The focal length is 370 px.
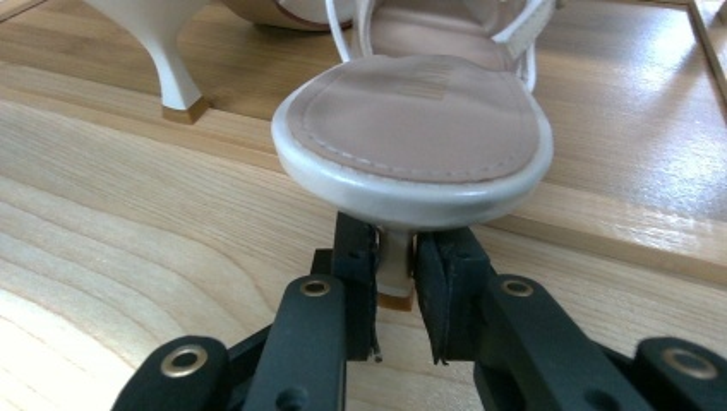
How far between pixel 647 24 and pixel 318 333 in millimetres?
271

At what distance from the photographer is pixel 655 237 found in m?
0.124

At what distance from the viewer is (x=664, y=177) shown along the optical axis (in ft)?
0.474

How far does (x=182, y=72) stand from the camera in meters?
0.159

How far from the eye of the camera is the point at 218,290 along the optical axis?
12.6 centimetres

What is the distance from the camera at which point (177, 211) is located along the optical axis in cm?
14.8

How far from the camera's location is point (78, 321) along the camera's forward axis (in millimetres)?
121

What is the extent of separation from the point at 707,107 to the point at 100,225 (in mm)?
268

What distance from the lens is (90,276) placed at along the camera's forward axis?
13.1cm

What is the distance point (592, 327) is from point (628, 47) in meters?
0.175

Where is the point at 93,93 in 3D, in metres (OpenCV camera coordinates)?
(-0.137, -0.057, 0.188)

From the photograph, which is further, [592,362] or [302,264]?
[302,264]

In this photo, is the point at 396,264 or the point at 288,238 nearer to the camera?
the point at 396,264

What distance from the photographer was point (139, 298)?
125 mm

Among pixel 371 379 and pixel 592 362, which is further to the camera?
pixel 371 379

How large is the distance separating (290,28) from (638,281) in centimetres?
21.7

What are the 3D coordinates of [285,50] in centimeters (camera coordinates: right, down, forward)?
(-4.5, -9.0, 21.7)
